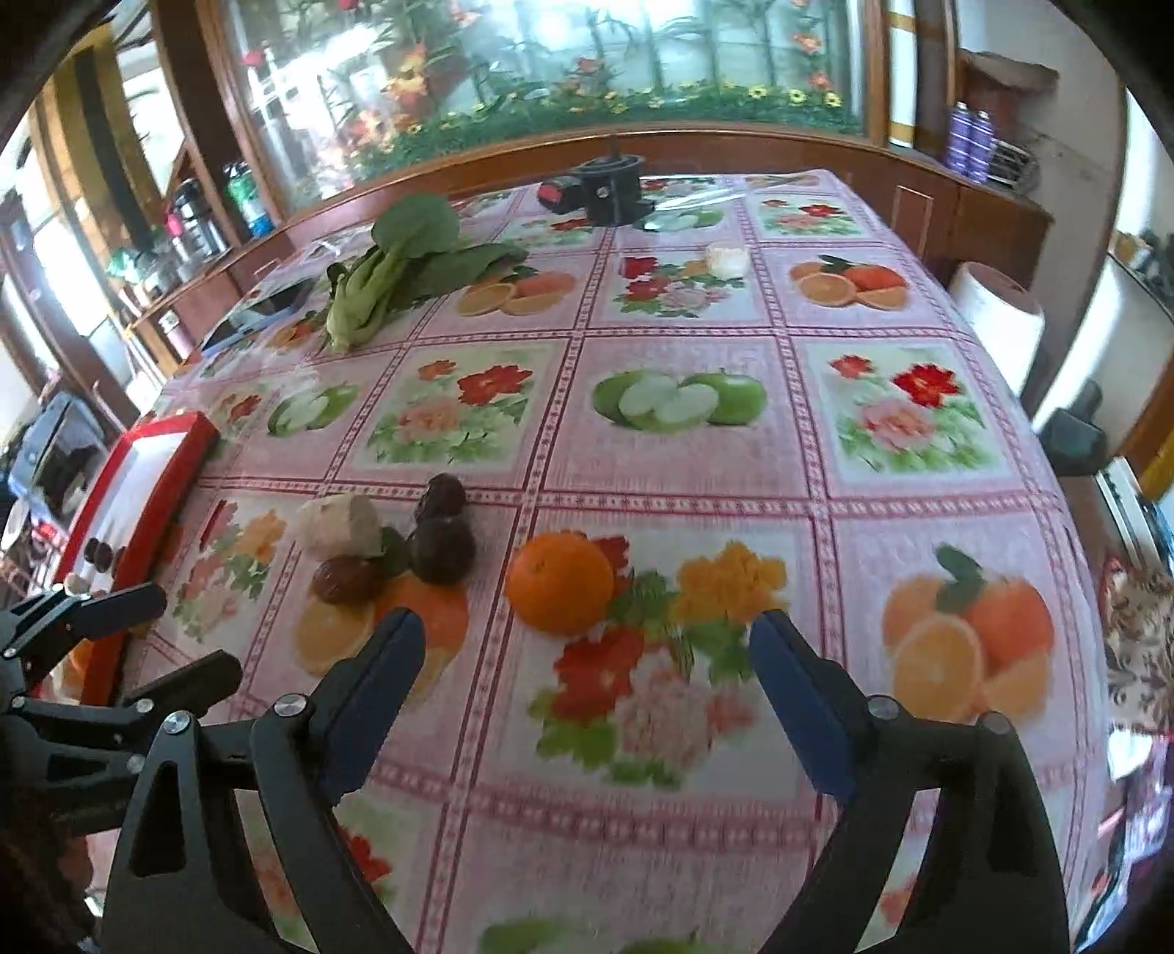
Looking at the green fruit @ (743,395) and the orange @ (560,581), the one further back is the green fruit.
Width-wise, the orange @ (560,581) comes in at 1.4 inches.
